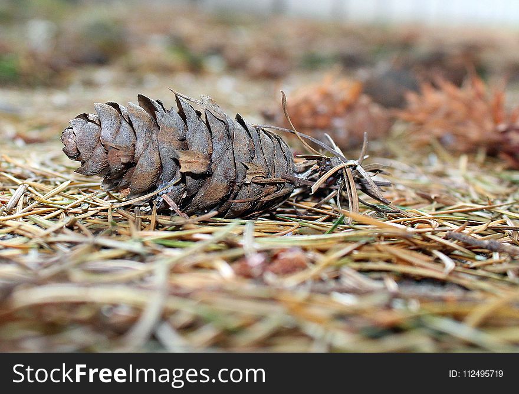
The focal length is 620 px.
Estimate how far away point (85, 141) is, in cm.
15.8
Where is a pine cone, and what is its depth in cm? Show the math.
Position in the image: (181, 157)
Edges: (63, 132), (293, 174)
Size in pixels = √((293 − 63)² + (174 − 132)²) = 234 px
Actual size ≈ 6.2 cm
Depth = focal length × actual size / size in pixels = 620 × 6.2 / 234 = 16.4 cm
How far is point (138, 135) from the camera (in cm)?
16.1
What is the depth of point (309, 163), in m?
0.179
